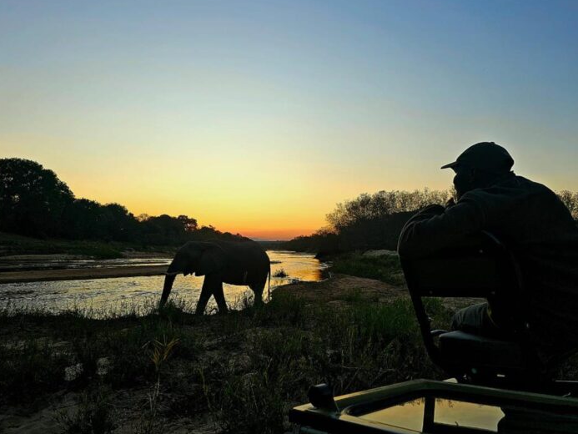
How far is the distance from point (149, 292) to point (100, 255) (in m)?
33.7

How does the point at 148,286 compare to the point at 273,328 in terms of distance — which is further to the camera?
the point at 148,286

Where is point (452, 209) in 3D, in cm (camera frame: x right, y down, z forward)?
(84, -4, 227)

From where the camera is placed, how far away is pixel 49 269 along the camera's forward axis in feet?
88.9

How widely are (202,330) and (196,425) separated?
4.90 meters

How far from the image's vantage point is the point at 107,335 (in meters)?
6.81

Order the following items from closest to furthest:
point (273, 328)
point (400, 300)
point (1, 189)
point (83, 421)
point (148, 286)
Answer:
point (83, 421), point (273, 328), point (400, 300), point (148, 286), point (1, 189)

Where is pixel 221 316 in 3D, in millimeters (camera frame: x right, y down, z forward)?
(-1576, 2322, 10116)

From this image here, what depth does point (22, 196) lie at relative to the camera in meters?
69.7

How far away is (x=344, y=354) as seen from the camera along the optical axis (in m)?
5.24

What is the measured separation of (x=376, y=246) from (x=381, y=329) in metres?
75.8

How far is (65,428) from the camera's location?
3652mm

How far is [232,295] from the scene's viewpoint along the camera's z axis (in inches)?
716

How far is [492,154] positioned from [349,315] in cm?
606

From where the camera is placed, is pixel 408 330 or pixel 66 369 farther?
pixel 408 330

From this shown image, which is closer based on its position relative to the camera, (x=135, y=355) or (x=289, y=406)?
(x=289, y=406)

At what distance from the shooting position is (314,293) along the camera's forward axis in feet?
59.4

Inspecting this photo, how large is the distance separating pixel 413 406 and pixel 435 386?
0.52 ft

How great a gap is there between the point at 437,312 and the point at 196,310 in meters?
5.90

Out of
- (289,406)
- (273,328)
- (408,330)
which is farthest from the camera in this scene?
(273,328)

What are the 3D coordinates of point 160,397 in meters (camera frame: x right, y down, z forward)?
(-1.30, 1.83, 4.41)

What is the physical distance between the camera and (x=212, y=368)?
5.28 m

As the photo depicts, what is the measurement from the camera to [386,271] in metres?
31.6
